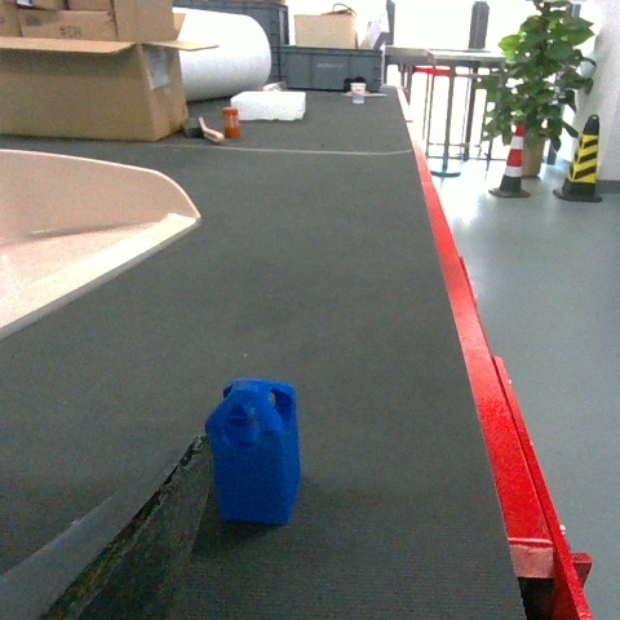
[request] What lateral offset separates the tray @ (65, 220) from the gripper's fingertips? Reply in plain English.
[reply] To line the gripper up with the tray @ (65, 220), it needs to move 0.209 m left.
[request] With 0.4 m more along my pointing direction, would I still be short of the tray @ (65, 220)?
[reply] No.
